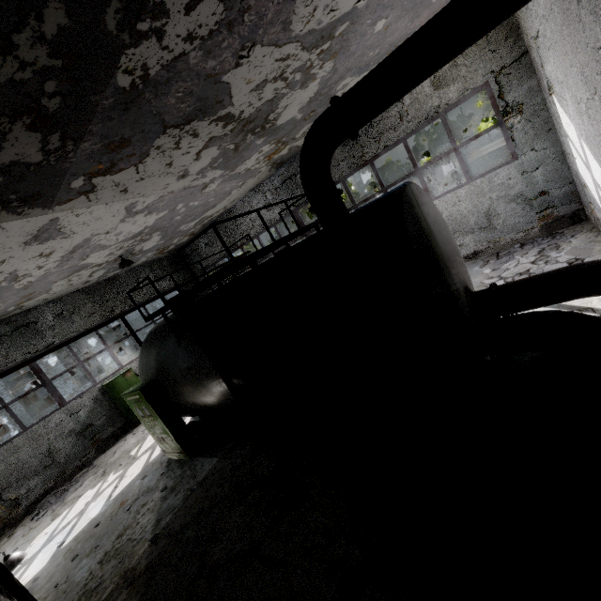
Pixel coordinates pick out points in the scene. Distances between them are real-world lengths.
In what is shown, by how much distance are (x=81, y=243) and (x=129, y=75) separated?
6.63 meters

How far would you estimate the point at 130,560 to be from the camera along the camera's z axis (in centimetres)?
595

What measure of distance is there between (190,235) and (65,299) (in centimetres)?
649

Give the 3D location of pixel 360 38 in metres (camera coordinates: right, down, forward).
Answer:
(1.31, -5.75, 6.60)

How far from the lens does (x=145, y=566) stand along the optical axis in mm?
5574

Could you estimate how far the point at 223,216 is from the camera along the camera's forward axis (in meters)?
15.9

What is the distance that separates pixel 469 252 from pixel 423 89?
5674 millimetres

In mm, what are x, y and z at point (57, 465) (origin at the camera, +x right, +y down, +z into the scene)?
(-9725, 6603, 12039)

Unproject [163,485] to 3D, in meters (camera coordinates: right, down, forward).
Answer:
(-3.59, 4.87, 7.89)

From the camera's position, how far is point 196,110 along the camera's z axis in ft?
19.1

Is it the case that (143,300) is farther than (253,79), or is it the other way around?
(143,300)

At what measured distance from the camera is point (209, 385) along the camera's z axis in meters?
7.29

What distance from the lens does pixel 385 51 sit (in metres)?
7.86

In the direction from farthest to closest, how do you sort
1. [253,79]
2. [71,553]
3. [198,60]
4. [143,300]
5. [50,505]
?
1. [143,300]
2. [50,505]
3. [71,553]
4. [253,79]
5. [198,60]

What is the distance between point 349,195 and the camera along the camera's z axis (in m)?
12.3

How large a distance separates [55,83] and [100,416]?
14.0 metres

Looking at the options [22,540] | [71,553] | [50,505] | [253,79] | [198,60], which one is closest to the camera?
[198,60]

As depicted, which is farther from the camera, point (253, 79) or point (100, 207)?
point (100, 207)

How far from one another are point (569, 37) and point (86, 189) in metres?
9.47

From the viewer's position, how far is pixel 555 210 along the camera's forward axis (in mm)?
9422

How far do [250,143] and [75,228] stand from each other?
5283 mm

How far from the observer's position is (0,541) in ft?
33.3

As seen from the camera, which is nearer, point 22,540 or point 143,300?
point 22,540
